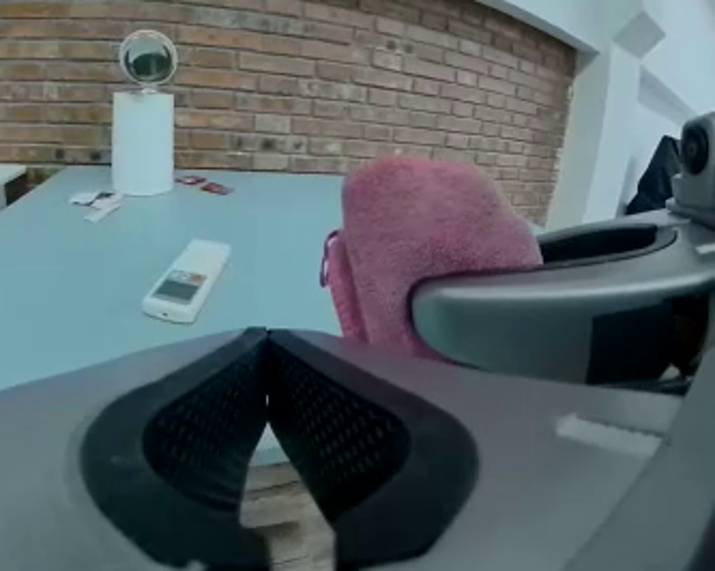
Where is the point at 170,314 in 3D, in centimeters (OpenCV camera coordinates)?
(-17.8, 3.8, 29.4)

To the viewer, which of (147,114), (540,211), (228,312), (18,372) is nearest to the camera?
(18,372)

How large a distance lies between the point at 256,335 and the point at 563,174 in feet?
6.179

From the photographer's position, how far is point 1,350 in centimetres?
18.8

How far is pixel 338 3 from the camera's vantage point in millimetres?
711

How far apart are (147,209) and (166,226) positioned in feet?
0.303

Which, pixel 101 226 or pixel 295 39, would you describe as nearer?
pixel 101 226

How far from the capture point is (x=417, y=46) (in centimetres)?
89.5

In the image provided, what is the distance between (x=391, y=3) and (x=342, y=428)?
1.135 meters

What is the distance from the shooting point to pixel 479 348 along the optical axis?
4.04 inches

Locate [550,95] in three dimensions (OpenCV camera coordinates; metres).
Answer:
(0.947, -0.777, 1.300)

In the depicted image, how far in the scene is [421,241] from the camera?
0.380 ft

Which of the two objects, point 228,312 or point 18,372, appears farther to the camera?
point 228,312

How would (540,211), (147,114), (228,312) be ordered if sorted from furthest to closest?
(540,211), (147,114), (228,312)

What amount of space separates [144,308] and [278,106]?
2.417ft

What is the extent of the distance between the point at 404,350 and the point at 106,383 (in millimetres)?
94

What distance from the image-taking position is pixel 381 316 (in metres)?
0.124

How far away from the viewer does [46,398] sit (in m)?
0.055

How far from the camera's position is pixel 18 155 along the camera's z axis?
526mm

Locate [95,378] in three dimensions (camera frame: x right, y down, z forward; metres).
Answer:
(-0.063, 0.029, 0.069)

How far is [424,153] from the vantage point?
1.112 metres

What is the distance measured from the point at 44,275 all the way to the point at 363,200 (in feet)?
1.289
